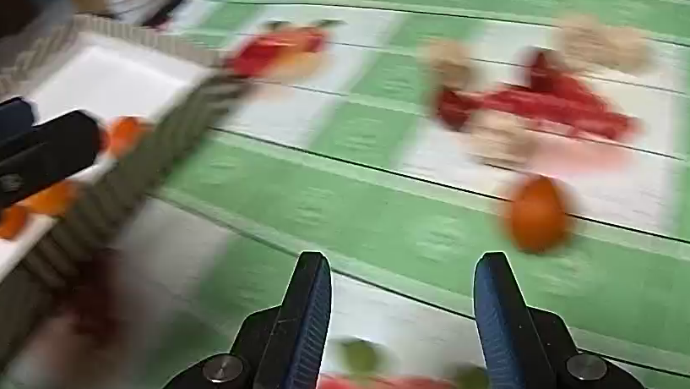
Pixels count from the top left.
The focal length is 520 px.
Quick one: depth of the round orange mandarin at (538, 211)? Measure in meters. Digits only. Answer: 0.195
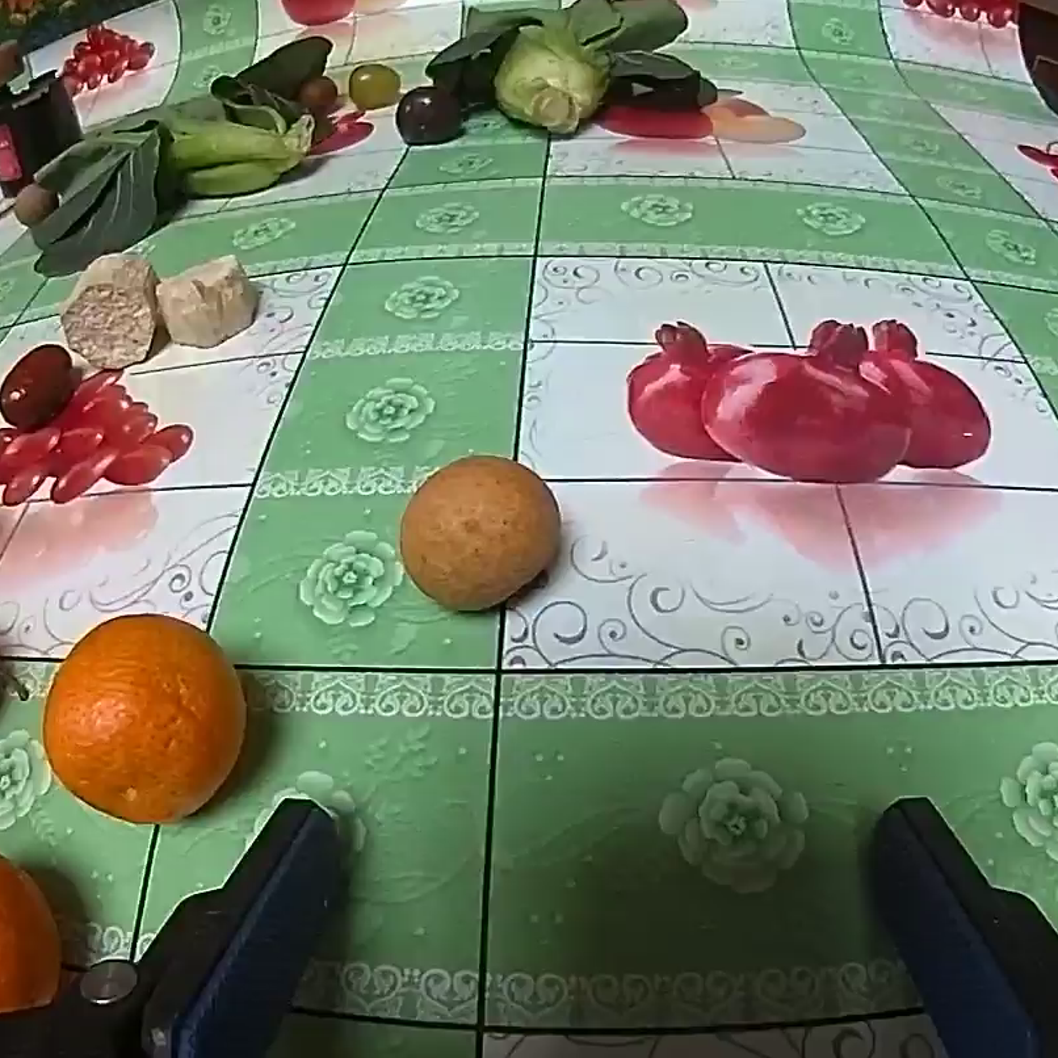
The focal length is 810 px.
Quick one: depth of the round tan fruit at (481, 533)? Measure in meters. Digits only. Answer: 0.130
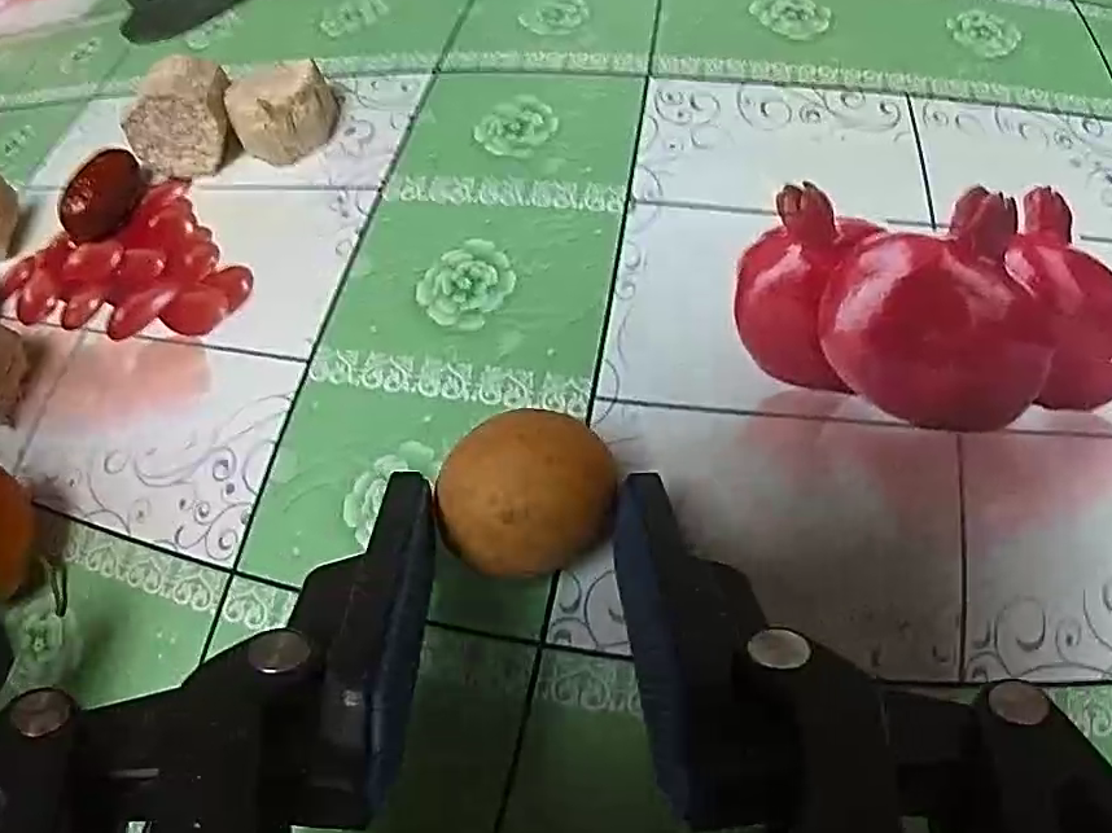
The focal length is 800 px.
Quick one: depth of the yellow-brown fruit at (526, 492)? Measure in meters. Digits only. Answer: 0.111
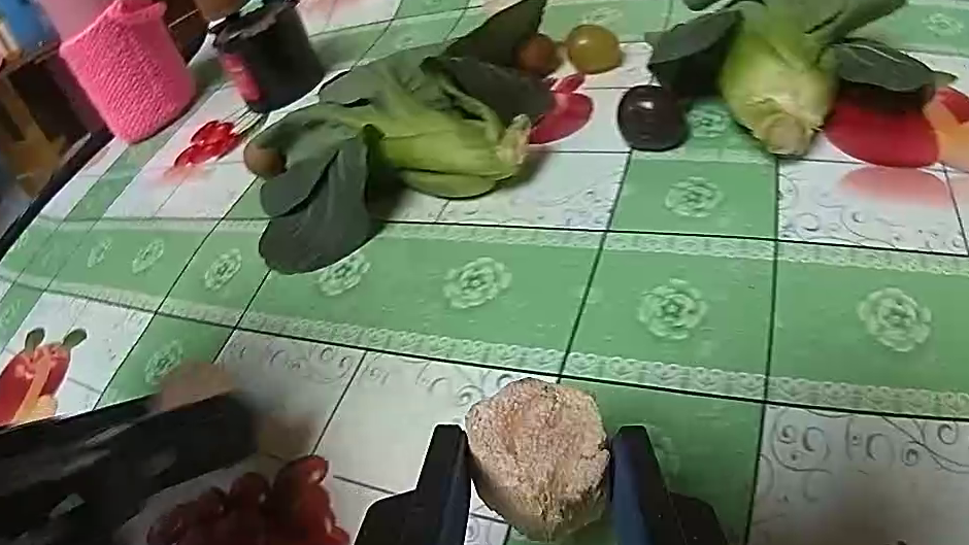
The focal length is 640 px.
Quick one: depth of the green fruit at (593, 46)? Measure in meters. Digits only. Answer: 0.286
